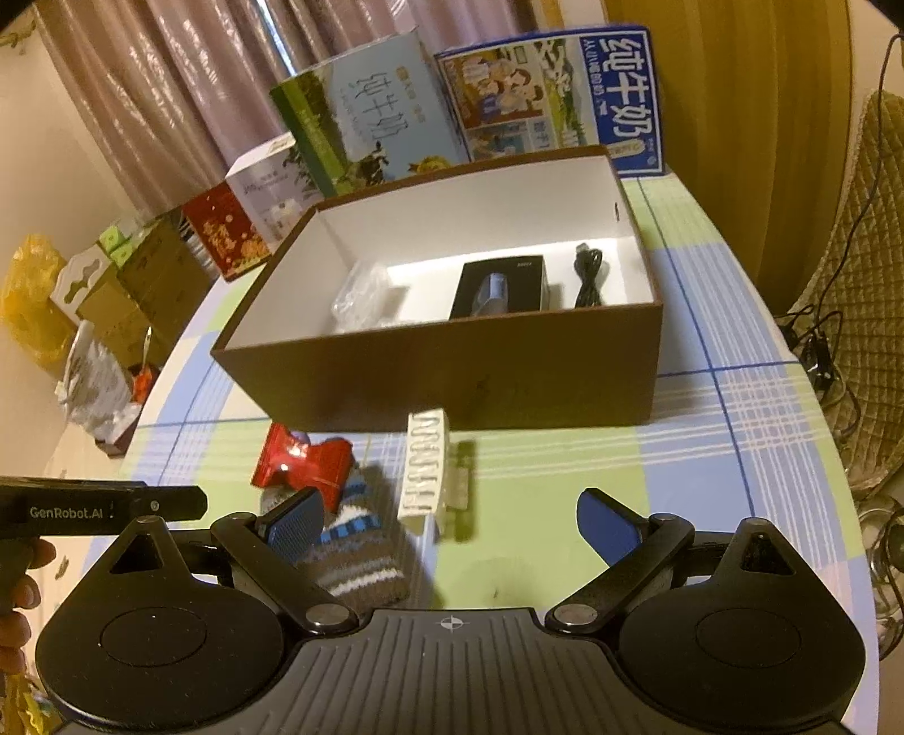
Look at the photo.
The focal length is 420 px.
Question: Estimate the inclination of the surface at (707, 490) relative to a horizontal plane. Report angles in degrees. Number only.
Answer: 0

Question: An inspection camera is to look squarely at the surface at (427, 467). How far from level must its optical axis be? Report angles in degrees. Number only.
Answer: 86

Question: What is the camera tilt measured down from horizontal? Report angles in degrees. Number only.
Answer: 46

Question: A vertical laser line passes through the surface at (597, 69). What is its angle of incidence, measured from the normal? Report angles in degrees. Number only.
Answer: 89

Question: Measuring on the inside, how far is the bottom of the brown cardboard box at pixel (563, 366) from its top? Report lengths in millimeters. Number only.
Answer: 116

